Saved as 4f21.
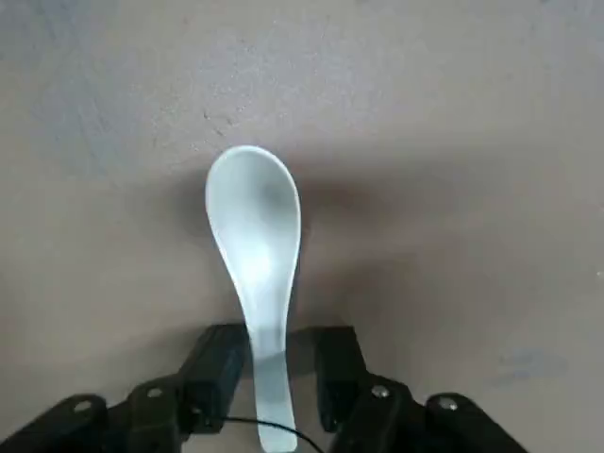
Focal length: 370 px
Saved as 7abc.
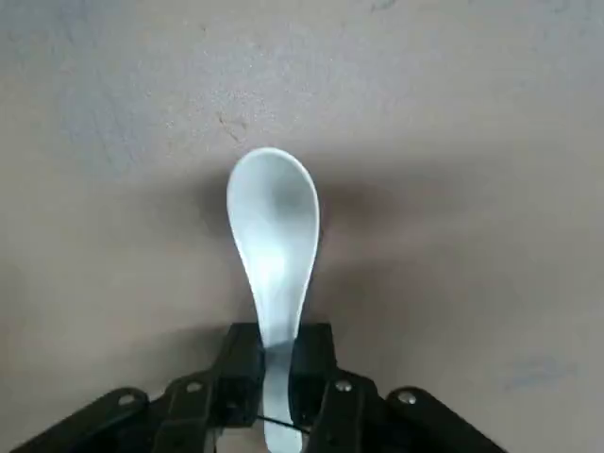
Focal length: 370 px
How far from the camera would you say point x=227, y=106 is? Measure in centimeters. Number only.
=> 14.5
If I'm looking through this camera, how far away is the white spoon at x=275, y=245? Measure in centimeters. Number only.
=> 14.5
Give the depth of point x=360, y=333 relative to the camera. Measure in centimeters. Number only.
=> 16.8
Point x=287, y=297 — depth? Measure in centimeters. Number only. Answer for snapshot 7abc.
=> 14.2
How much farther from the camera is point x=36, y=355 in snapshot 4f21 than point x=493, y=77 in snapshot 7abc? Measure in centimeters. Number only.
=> 2.3
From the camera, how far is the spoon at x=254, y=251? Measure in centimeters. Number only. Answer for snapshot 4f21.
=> 15.0
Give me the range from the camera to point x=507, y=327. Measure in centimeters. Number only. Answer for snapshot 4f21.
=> 16.8
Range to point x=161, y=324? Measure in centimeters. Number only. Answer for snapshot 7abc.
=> 16.5
